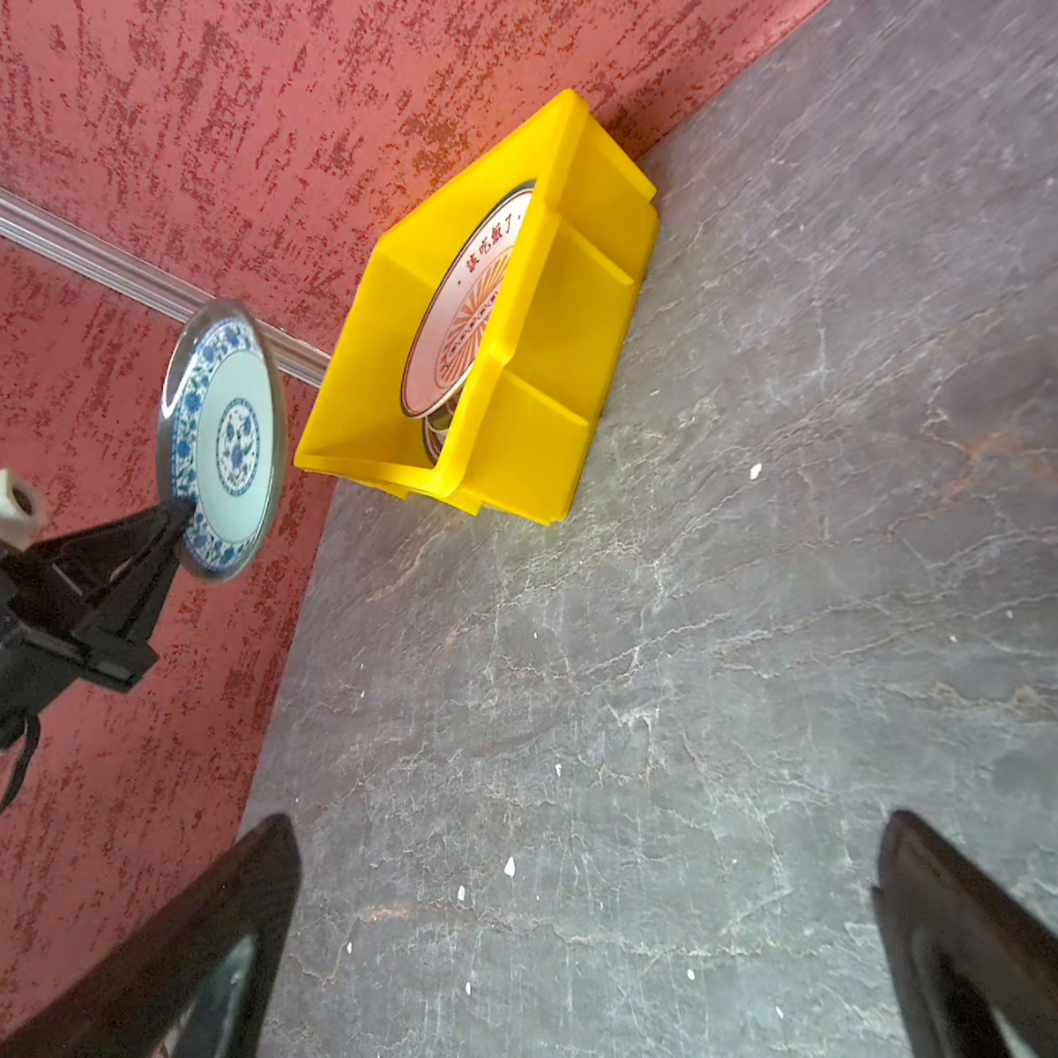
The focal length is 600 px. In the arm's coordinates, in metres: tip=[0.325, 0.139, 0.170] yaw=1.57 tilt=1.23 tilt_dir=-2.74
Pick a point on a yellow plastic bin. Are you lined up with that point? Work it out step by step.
Yellow plastic bin: at (532, 398)
Spot straight below the gripper: (953, 884)
Offset right in the picture ≈ -0.132 m
Offset up in the picture ≈ 0.241 m
Picture right, in the arm's axes = (cos(yaw), sin(yaw)) = (cos(1.57), sin(1.57)) = (0.001, 1.000)
Picture up, in the arm's axes = (-sin(yaw), cos(yaw)) = (-1.000, 0.001)
Move = offset right × picture right + offset up × picture up = -0.132 × (0.001, 1.000) + 0.241 × (-1.000, 0.001) = (-0.241, -0.132) m
Goal = tip + move = (0.325, 0.139) + (-0.241, -0.132) = (0.084, 0.007) m
Distance to move = √((-0.241)² + (-0.132)²) = 0.275 m
Lined up (within 0.02 m)? 0.275 ≥ 0.02, so no
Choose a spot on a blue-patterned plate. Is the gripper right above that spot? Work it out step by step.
Blue-patterned plate: at (220, 406)
Spot straight below the gripper: (953, 884)
Offset right in the picture ≈ -0.256 m
Offset up in the picture ≈ 0.238 m
Picture right, in the arm's axes = (cos(yaw), sin(yaw)) = (cos(1.57), sin(1.57)) = (0.001, 1.000)
Picture up, in the arm's axes = (-sin(yaw), cos(yaw)) = (-1.000, 0.001)
Move = offset right × picture right + offset up × picture up = -0.256 × (0.001, 1.000) + 0.238 × (-1.000, 0.001) = (-0.238, -0.256) m
Goal = tip + move = (0.325, 0.139) + (-0.238, -0.256) = (0.087, -0.117) m
Distance to move = √((-0.238)² + (-0.256)²) = 0.350 m
Lined up (within 0.02 m)? 0.350 ≥ 0.02, so no
